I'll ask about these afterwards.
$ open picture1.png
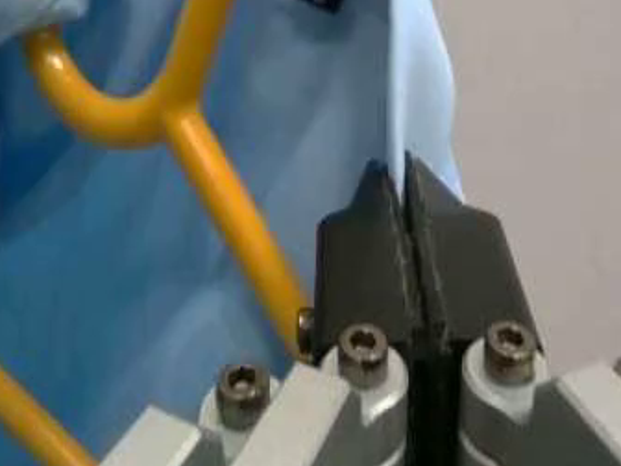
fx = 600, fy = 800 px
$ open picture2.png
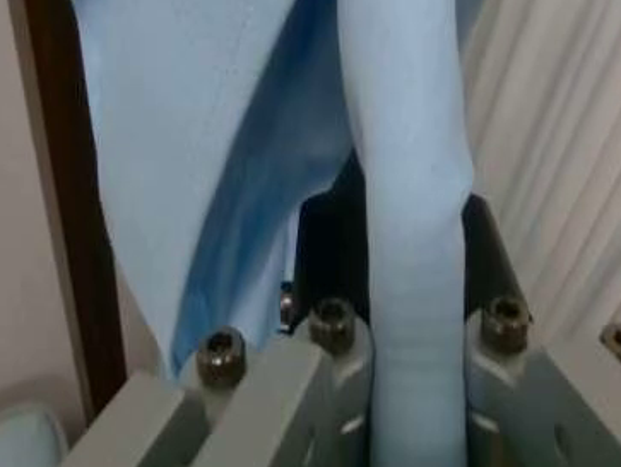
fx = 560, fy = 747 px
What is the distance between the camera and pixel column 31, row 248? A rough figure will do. around 56 centimeters
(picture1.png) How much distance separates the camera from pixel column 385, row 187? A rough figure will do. around 13 centimeters
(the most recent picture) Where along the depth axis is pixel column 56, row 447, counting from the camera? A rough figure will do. around 66 centimeters
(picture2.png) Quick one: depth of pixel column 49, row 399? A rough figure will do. around 69 centimeters
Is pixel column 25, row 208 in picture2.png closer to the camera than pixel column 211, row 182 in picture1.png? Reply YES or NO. NO
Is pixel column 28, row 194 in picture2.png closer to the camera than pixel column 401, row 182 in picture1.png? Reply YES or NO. NO
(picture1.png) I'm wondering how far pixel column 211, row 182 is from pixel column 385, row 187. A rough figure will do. around 4 centimeters
